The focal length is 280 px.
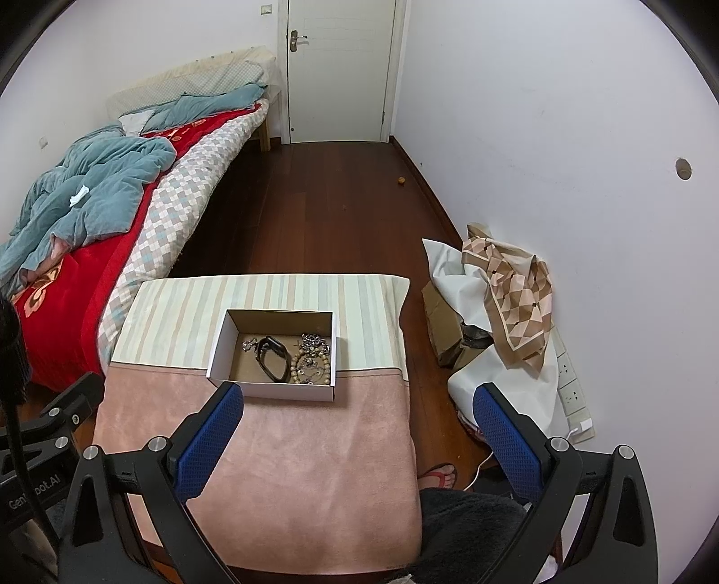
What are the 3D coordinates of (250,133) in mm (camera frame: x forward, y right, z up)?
(1229, -592, 949)

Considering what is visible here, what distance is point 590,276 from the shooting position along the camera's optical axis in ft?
1.702

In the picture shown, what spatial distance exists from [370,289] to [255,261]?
2.689 feet

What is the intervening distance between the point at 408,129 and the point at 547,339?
1.752m

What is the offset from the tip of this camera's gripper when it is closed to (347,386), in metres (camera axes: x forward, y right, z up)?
(0.291, -0.016, -0.089)

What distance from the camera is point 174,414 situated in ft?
1.169

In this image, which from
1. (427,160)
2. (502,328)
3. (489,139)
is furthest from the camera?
(427,160)

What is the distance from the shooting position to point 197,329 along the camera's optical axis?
0.457 meters

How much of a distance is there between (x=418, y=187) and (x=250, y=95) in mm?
1323

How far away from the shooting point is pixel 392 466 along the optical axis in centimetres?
34.7

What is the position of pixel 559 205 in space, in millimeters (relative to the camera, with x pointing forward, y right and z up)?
(588, 568, 282)

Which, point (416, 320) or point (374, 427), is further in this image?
point (416, 320)

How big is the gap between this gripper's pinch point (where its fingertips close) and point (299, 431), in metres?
0.296

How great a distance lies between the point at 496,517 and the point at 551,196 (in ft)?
2.609

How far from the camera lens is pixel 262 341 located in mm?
425

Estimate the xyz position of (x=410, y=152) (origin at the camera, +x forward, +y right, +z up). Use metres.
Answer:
(1.766, 0.384, 1.104)

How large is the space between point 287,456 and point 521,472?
35.9cm

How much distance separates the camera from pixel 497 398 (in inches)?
3.59

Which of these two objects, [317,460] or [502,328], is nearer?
[317,460]

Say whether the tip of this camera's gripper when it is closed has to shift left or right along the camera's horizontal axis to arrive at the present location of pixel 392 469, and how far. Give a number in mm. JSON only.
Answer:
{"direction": "right", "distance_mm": 48}

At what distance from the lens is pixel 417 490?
33.0 cm

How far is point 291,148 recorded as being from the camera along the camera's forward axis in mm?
1986

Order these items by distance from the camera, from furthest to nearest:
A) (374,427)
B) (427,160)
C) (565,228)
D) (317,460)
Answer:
(427,160), (565,228), (374,427), (317,460)

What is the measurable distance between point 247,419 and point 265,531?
176 millimetres

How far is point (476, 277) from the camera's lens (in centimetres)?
85.8

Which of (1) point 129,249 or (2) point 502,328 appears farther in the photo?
(2) point 502,328

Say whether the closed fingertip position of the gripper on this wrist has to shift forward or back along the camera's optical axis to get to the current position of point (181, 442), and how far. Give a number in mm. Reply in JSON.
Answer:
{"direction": "back", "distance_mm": 63}
